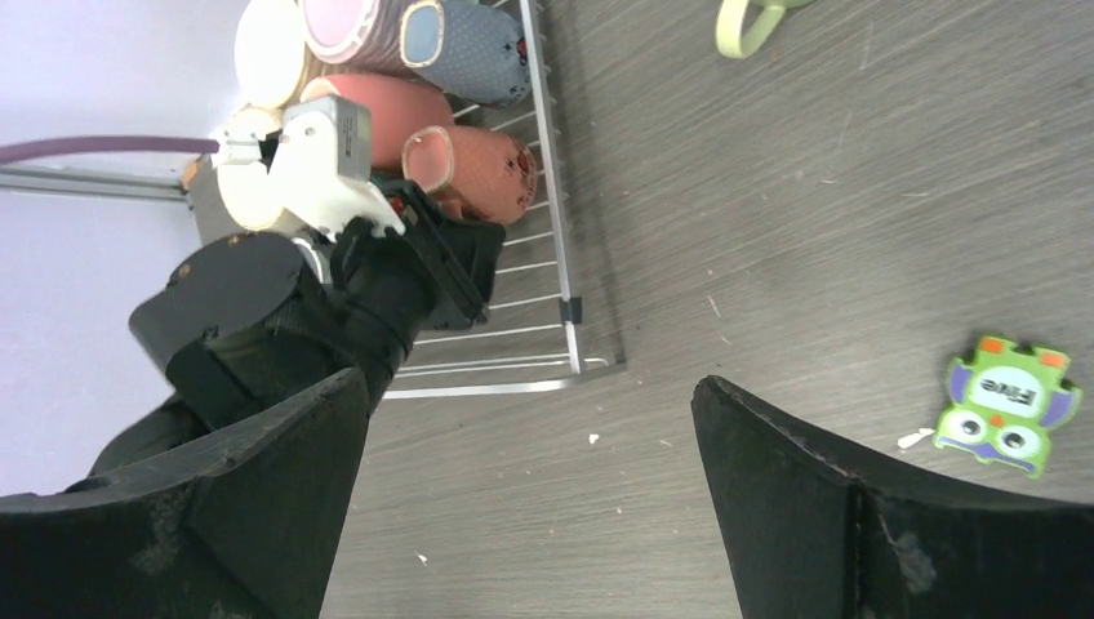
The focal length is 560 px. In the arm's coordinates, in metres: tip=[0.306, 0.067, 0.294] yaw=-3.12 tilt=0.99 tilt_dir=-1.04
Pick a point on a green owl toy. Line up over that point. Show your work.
Green owl toy: pixel (1015, 399)
Going straight down, the gripper lands at: (783, 324)
Offset right in the image ≈ 0.122 m
Offset up in the image ≈ -0.035 m
Image right, in the arm's axes = (cos(yaw), sin(yaw)) = (cos(-3.12), sin(-3.12)) = (-1.000, -0.022)
Image up, in the arm's axes = (-sin(yaw), cos(yaw)) = (0.022, -1.000)
Move = offset right × image right + offset up × image up = 0.122 × (-1.000, -0.022) + (-0.035) × (0.022, -1.000) = (-0.123, 0.032) m
New position = tip + move = (0.306, 0.067) + (-0.123, 0.032) = (0.183, 0.099) m
Distance to move = √((-0.123)² + 0.032²) = 0.127 m
Already lined up (within 0.02 m)? 0.127 ≥ 0.02, so no
